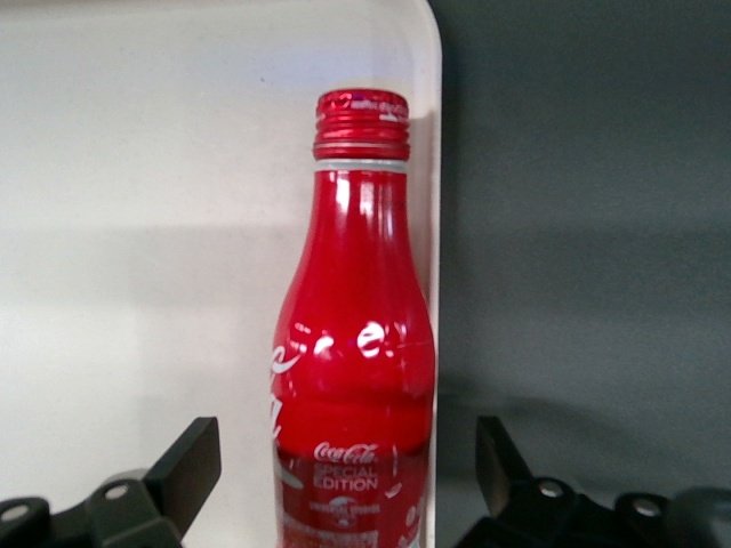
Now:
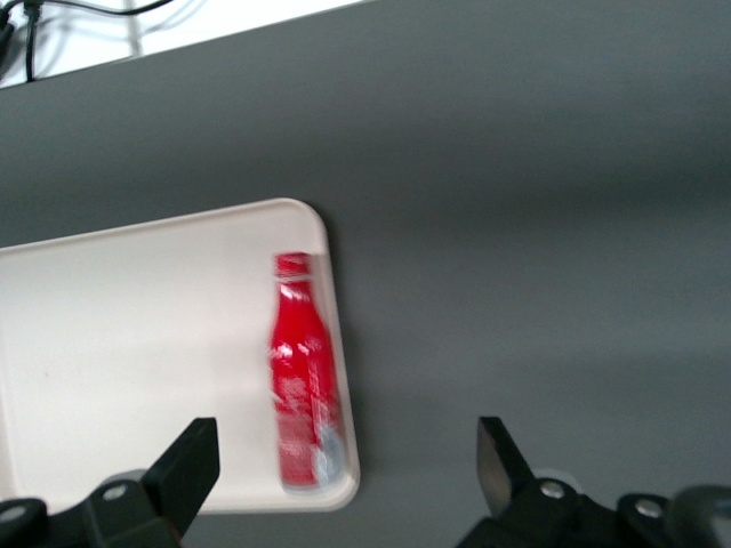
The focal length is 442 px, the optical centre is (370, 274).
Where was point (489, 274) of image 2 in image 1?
out of view
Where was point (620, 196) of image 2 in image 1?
out of view
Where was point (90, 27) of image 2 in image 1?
out of view
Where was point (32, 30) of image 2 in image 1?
out of view
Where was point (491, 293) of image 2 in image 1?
out of view
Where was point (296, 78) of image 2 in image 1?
out of view
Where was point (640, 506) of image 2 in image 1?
on the gripper
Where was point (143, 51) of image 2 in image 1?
out of view
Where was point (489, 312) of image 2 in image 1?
out of view
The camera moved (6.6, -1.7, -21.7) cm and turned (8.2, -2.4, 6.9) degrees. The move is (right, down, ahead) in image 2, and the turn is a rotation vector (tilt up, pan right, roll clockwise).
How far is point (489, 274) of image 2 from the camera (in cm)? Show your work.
Same point in image 1: out of view, so can't triangulate
Estimated depth ≈ 35.8 cm
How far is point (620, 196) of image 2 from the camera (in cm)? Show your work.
Same point in image 1: out of view, so can't triangulate
Estimated depth ≈ 34.0 cm
